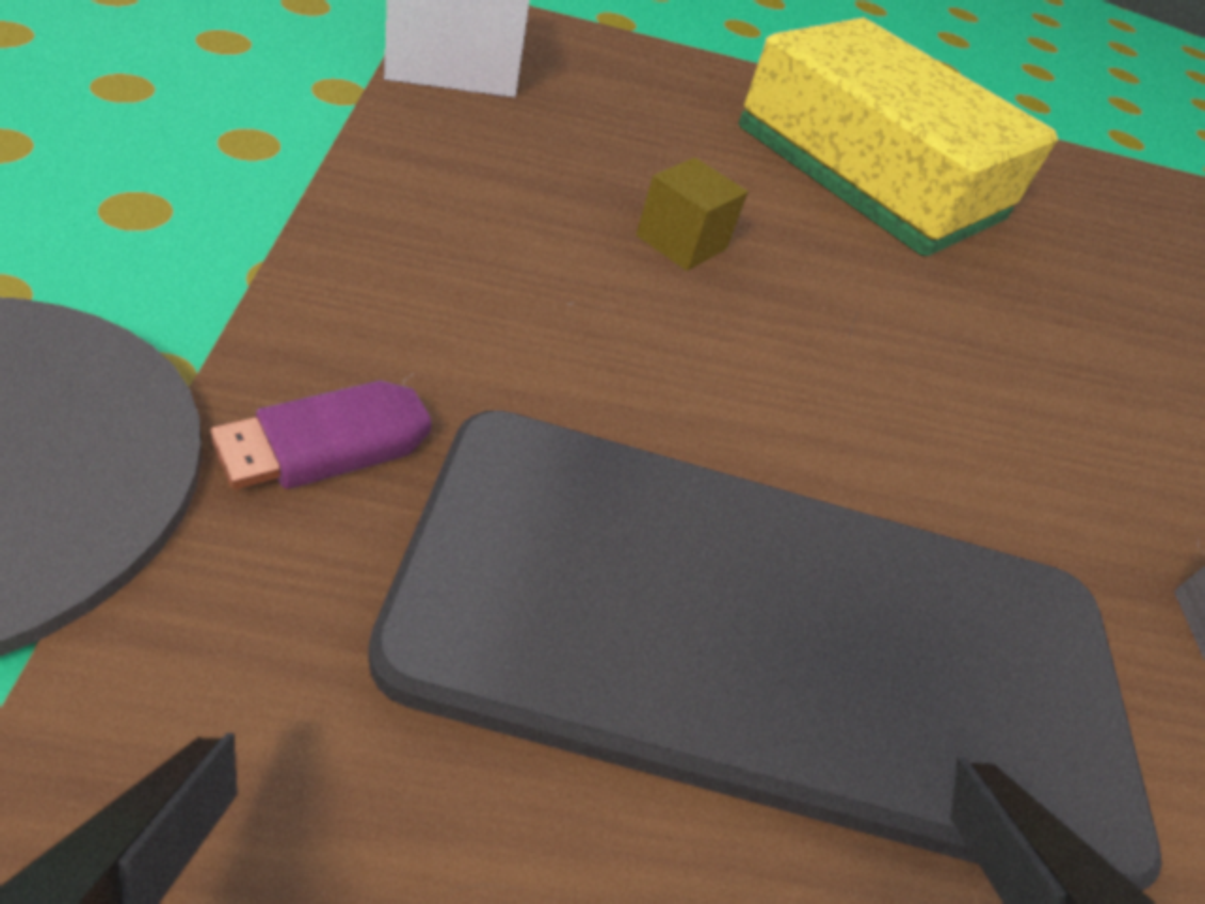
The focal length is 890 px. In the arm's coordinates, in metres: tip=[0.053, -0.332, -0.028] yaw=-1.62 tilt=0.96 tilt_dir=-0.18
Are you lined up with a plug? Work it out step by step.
Plug: pixel (322, 435)
Where the gripper would land if lowered vertically: (563, 836)
Gap right in the image ~ -0.053 m
Gap up in the image ~ 0.067 m
Image right, in the arm's axes = (cos(yaw), sin(yaw)) = (cos(-1.62), sin(-1.62)) = (-0.049, -0.999)
Image up, in the arm's axes = (-sin(yaw), cos(yaw)) = (0.999, -0.049)
Move = gap right * image right + gap up * image up = -0.053 * (-0.049, -0.999) + 0.067 * (0.999, -0.049) = (0.070, 0.050) m
Target = tip + move = (0.053, -0.332) + (0.070, 0.050) = (0.123, -0.282) m
Distance to move = sqrt(0.070**2 + 0.050**2) = 0.086 m
Lined up (within 0.02 m)? 0.086 >= 0.02, so no
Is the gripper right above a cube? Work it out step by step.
Cube: pixel (690, 213)
Where the gripper would land if lowered vertically: (563, 836)
Gap right in the image ~ 0.022 m
Gap up in the image ~ 0.162 m
Image right, in the arm's axes = (cos(yaw), sin(yaw)) = (cos(-1.62), sin(-1.62)) = (-0.049, -0.999)
Image up, in the arm's axes = (-sin(yaw), cos(yaw)) = (0.999, -0.049)
Move = gap right * image right + gap up * image up = 0.022 * (-0.049, -0.999) + 0.162 * (0.999, -0.049) = (0.161, -0.030) m
Target = tip + move = (0.053, -0.332) + (0.161, -0.030) = (0.214, -0.362) m
Distance to move = sqrt(0.161**2 + (-0.030)**2) = 0.164 m
Lined up (within 0.02 m)? 0.164 >= 0.02, so no
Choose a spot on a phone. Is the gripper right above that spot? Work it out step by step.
Phone: pixel (754, 643)
Where the gripper would land if lowered vertically: (563, 836)
Gap right in the image ~ 0.032 m
Gap up in the image ~ 0.035 m
Image right, in the arm's axes = (cos(yaw), sin(yaw)) = (cos(-1.62), sin(-1.62)) = (-0.049, -0.999)
Image up, in the arm's axes = (-sin(yaw), cos(yaw)) = (0.999, -0.049)
Move = gap right * image right + gap up * image up = 0.032 * (-0.049, -0.999) + 0.035 * (0.999, -0.049) = (0.033, -0.034) m
Target = tip + move = (0.053, -0.332) + (0.033, -0.034) = (0.086, -0.366) m
Distance to move = sqrt(0.033**2 + (-0.034)**2) = 0.047 m
Lined up (within 0.02 m)? 0.047 >= 0.02, so no
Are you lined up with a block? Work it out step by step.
Block: pixel (456, 44)
Where the gripper would land if lowered vertically: (563, 836)
Gap right in the image ~ -0.052 m
Gap up in the image ~ 0.236 m
Image right, in the arm's axes = (cos(yaw), sin(yaw)) = (cos(-1.62), sin(-1.62)) = (-0.049, -0.999)
Image up, in the arm's axes = (-sin(yaw), cos(yaw)) = (0.999, -0.049)
Move = gap right * image right + gap up * image up = -0.052 * (-0.049, -0.999) + 0.236 * (0.999, -0.049) = (0.238, 0.040) m
Target = tip + move = (0.053, -0.332) + (0.238, 0.040) = (0.291, -0.292) m
Distance to move = sqrt(0.238**2 + 0.040**2) = 0.241 m
Lined up (within 0.02 m)? 0.241 >= 0.02, so no
